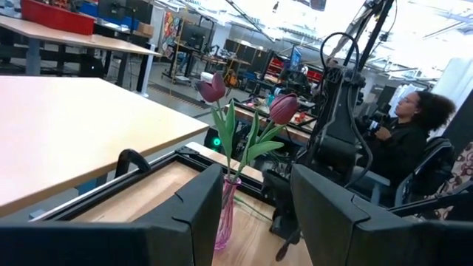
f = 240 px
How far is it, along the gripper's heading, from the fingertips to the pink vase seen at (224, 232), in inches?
11.0in.
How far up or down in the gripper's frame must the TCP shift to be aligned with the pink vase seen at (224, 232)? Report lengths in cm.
28.4cm down.
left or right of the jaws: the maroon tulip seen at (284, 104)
Right.
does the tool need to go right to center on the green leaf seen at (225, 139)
No.
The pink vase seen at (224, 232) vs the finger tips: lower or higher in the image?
Lower.
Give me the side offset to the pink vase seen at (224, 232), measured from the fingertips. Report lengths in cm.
3.8cm to the left.
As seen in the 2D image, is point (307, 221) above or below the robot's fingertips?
Below.
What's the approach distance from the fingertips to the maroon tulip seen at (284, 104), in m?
0.248m.
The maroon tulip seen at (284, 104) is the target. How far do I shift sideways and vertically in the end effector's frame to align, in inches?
2.3in to the right, 0.9in down.
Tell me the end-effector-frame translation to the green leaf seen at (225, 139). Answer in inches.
1.3in to the left, 3.9in down, 12.0in forward.
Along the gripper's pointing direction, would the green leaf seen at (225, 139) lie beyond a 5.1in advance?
Yes.
